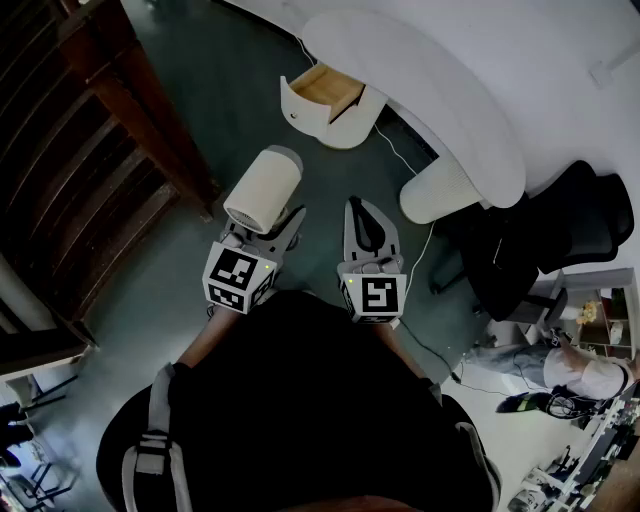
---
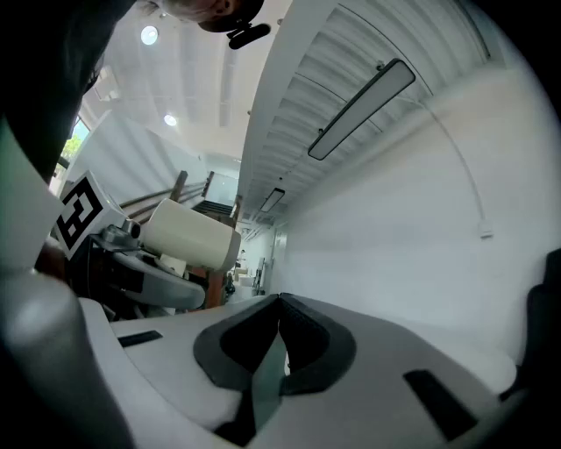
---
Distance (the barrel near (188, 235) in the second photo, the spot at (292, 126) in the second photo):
6.4 feet
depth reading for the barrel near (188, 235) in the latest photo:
0.5 feet
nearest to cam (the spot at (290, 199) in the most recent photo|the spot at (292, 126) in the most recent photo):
the spot at (292, 126) in the most recent photo
